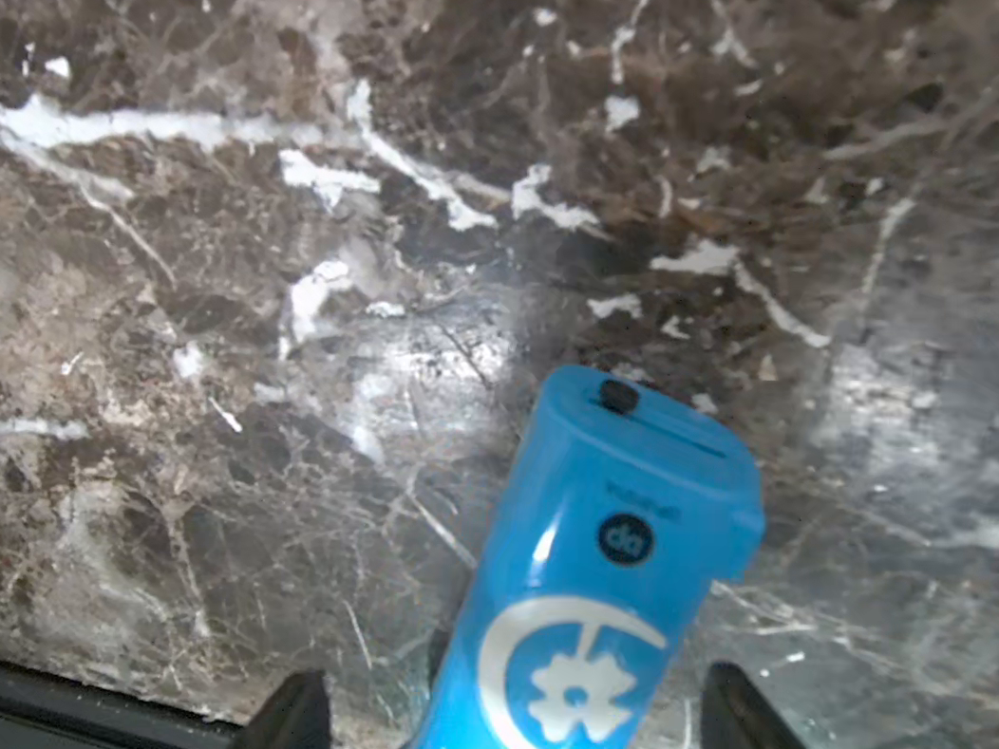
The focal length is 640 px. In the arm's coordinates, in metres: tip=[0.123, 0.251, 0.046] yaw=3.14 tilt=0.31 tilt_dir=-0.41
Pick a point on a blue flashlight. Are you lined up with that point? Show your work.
Blue flashlight: pixel (593, 610)
Going straight down, the gripper lands at: (527, 676)
Offset right in the picture ≈ 0.010 m
Offset up in the picture ≈ 0.013 m
Picture right, in the arm's axes = (cos(yaw), sin(yaw)) = (cos(3.14), sin(3.14)) = (-1.000, 0.002)
Picture up, in the arm's axes = (-sin(yaw), cos(yaw)) = (-0.002, -1.000)
Move = offset right * picture right + offset up * picture up = 0.010 * (-1.000, 0.002) + 0.013 * (-0.002, -1.000) = (-0.010, -0.013) m
Target = tip + move = (0.123, 0.251) + (-0.010, -0.013) = (0.113, 0.238) m
Distance to move = sqrt((-0.010)^2 + (-0.013)^2) = 0.016 m
Lined up (within 0.02 m)? 0.016 < 0.02, so yes
